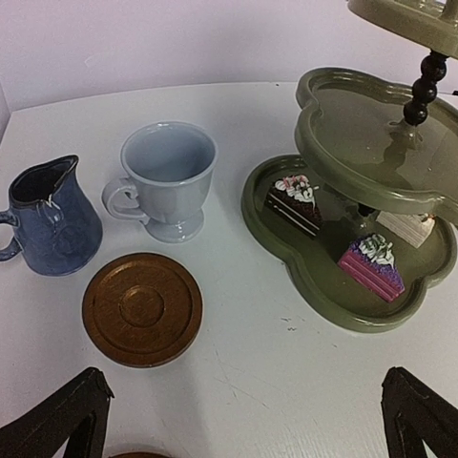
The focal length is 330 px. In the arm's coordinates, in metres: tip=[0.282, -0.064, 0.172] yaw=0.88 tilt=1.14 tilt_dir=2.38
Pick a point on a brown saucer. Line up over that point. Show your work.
Brown saucer: at (143, 307)
Where the gripper would land: (214, 425)
Gap right in the image ≈ -0.069 m
Gap up in the image ≈ 0.097 m
Image right, in the arm's axes = (cos(yaw), sin(yaw)) = (cos(0.88), sin(0.88)) = (0.637, 0.771)
Image up, in the arm's axes = (-sin(yaw), cos(yaw)) = (-0.771, 0.637)
Move = gap right × image right + gap up × image up = -0.069 × (0.637, 0.771) + 0.097 × (-0.771, 0.637) = (-0.119, 0.009) m
Goal = tip + move = (0.282, -0.064) + (-0.119, 0.009) = (0.163, -0.055) m
Distance to move = √((-0.119)² + 0.009²) = 0.119 m
Lined up already (within 0.02 m)? 0.119 ≥ 0.02, so no
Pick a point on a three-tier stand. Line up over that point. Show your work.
Three-tier stand: at (371, 134)
Where the gripper would land: (214, 425)
Gap right in the image ≈ 0.120 m
Gap up in the image ≈ 0.220 m
Image right, in the arm's axes = (cos(yaw), sin(yaw)) = (cos(0.88), sin(0.88)) = (0.637, 0.771)
Image up, in the arm's axes = (-sin(yaw), cos(yaw)) = (-0.771, 0.637)
Move = gap right × image right + gap up × image up = 0.120 × (0.637, 0.771) + 0.220 × (-0.771, 0.637) = (-0.093, 0.233) m
Goal = tip + move = (0.282, -0.064) + (-0.093, 0.233) = (0.189, 0.169) m
Distance to move = √((-0.093)² + 0.233²) = 0.251 m
Lined up already (within 0.02 m)? 0.251 ≥ 0.02, so no
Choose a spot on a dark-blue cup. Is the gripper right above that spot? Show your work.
Dark-blue cup: at (42, 219)
Where the gripper would land: (214, 425)
Gap right in the image ≈ -0.163 m
Gap up in the image ≈ 0.138 m
Image right, in the arm's axes = (cos(yaw), sin(yaw)) = (cos(0.88), sin(0.88)) = (0.637, 0.771)
Image up, in the arm's axes = (-sin(yaw), cos(yaw)) = (-0.771, 0.637)
Move = gap right × image right + gap up × image up = -0.163 × (0.637, 0.771) + 0.138 × (-0.771, 0.637) = (-0.210, -0.038) m
Goal = tip + move = (0.282, -0.064) + (-0.210, -0.038) = (0.072, -0.102) m
Distance to move = √((-0.210)² + (-0.038)²) = 0.213 m
Lined up (within 0.02 m)? 0.213 ≥ 0.02, so no
